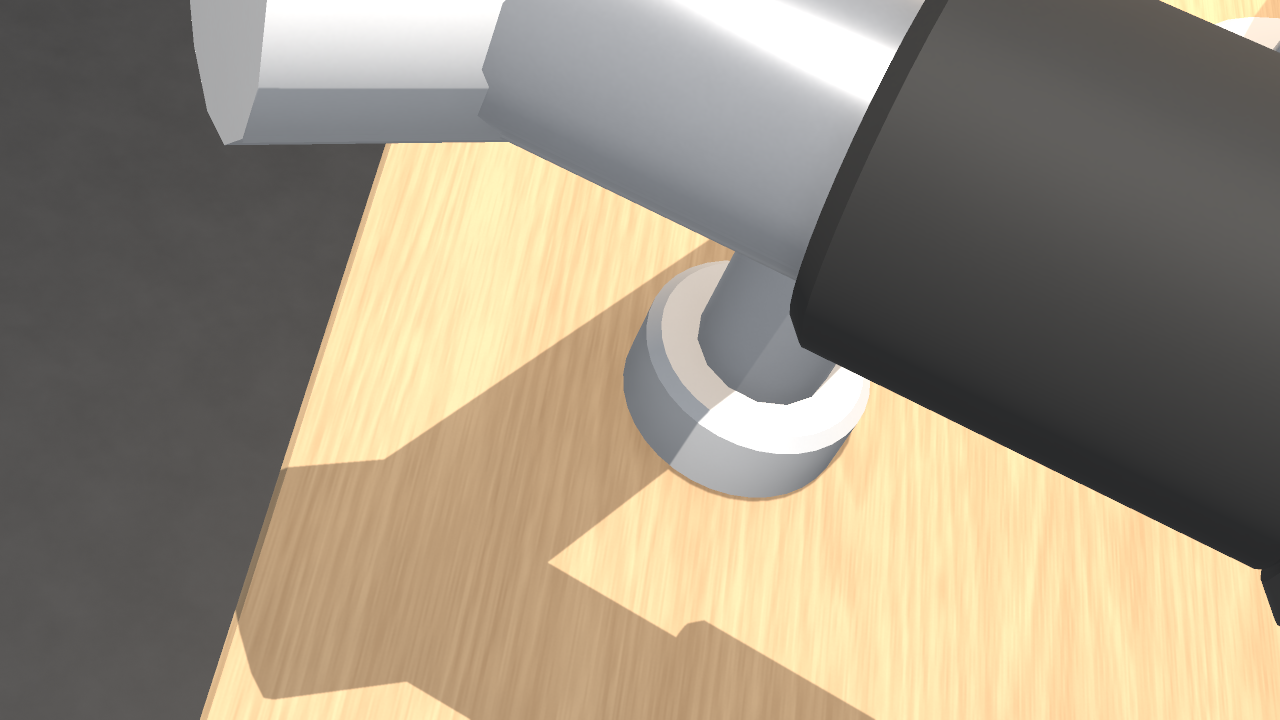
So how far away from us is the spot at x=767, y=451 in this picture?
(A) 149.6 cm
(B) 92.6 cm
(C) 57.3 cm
(C)
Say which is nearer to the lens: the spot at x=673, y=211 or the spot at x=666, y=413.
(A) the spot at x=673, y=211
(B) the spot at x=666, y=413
(A)
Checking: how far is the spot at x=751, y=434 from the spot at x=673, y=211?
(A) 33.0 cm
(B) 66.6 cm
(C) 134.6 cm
(A)
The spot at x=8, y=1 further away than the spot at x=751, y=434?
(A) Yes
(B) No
(A)
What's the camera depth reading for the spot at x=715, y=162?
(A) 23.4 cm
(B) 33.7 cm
(A)
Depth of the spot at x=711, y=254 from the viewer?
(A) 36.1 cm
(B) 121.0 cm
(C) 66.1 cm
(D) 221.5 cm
(C)
